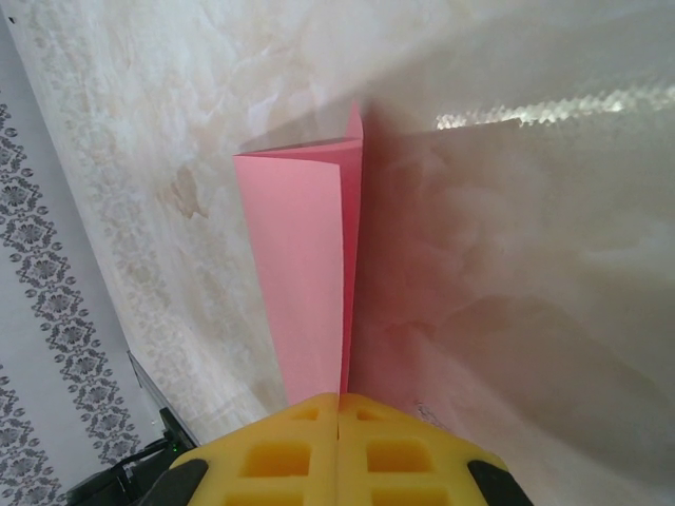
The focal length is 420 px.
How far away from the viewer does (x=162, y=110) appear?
7.76 inches

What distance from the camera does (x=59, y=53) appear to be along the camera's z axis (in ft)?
1.115

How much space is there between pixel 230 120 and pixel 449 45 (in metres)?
0.094

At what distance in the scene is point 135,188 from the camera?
0.953 feet

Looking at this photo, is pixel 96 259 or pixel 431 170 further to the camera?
pixel 96 259

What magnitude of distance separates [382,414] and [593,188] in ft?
0.175

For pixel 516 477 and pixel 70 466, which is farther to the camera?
pixel 70 466

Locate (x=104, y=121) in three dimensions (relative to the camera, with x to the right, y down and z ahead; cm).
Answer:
(-16.8, -9.8, 29.7)

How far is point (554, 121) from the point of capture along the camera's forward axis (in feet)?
0.212

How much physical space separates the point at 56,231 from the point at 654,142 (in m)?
0.755

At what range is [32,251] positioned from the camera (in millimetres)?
623

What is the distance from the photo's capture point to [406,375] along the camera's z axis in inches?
4.57

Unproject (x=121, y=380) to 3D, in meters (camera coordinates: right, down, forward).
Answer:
(-0.392, 0.222, 0.747)

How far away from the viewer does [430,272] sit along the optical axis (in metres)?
0.096

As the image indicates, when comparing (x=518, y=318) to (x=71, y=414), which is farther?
(x=71, y=414)

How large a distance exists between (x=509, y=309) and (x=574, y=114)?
0.124ft

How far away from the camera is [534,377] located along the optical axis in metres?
0.083
